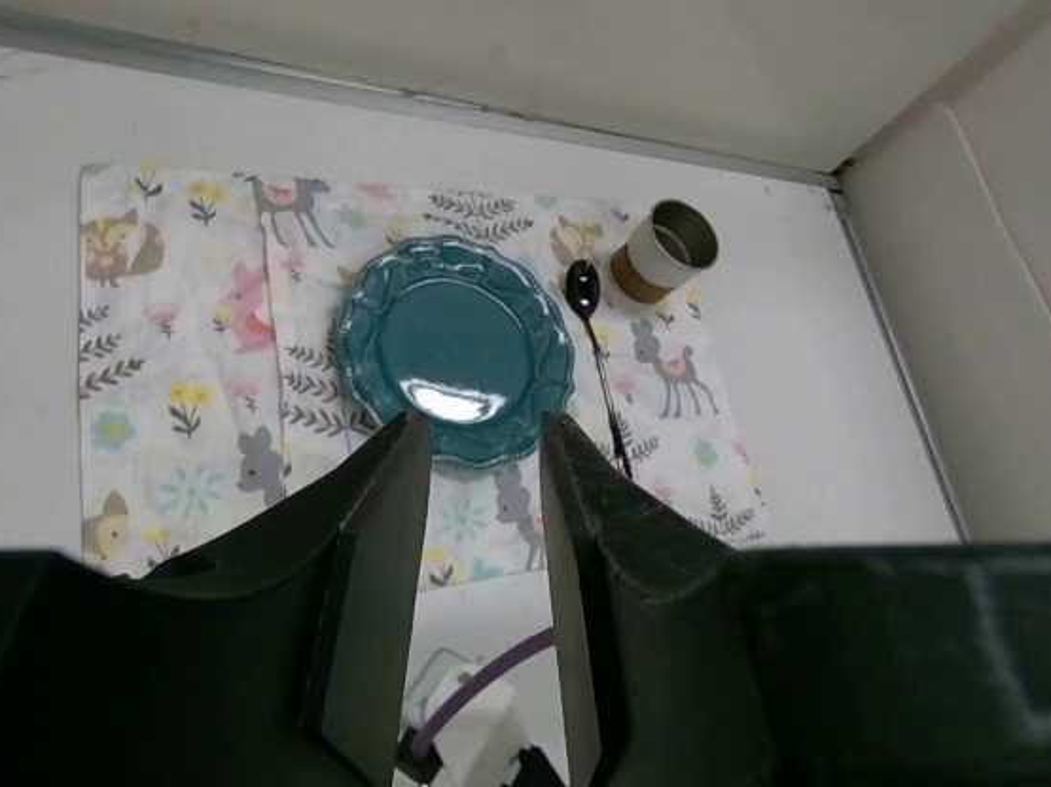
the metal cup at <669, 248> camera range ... 72 centimetres
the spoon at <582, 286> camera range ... 69 centimetres
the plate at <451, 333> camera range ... 62 centimetres
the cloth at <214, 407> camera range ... 52 centimetres
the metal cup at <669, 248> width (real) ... 7 centimetres
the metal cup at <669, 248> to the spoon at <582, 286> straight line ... 10 centimetres
